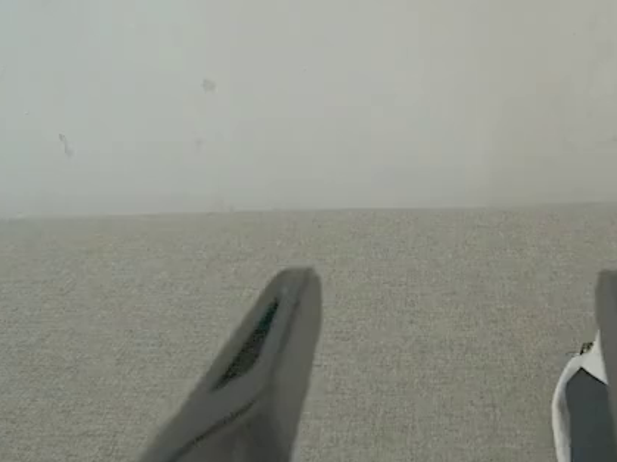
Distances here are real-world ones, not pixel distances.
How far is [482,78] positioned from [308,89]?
0.130 meters

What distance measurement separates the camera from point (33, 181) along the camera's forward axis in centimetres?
64.0

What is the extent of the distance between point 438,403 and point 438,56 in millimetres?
309

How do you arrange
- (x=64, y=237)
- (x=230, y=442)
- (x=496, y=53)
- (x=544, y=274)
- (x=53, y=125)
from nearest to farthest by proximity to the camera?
1. (x=230, y=442)
2. (x=544, y=274)
3. (x=64, y=237)
4. (x=496, y=53)
5. (x=53, y=125)

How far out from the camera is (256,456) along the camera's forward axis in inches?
3.33

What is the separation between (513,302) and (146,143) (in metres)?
0.360

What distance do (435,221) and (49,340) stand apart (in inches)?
8.04

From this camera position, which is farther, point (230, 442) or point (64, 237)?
point (64, 237)

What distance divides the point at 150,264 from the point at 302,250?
0.078 metres

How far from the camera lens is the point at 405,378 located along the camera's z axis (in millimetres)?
300

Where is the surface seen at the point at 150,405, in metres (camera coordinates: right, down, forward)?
(-0.059, 0.068, 0.304)

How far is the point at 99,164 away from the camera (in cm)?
62.1

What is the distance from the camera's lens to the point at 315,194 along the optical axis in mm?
598

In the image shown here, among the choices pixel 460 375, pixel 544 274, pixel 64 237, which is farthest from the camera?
pixel 64 237

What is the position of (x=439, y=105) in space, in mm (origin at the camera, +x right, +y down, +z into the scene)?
(98, -95, 539)

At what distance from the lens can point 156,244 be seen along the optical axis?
0.423 m

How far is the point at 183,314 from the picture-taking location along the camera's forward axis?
1.169 ft

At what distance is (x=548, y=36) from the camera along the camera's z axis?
49.5cm

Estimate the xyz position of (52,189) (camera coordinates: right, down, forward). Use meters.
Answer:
(-0.204, -0.035, 0.642)

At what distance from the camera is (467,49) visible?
512 mm

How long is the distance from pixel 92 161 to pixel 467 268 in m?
0.363

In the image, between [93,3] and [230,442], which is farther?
[93,3]

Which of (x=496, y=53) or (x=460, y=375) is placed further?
(x=496, y=53)
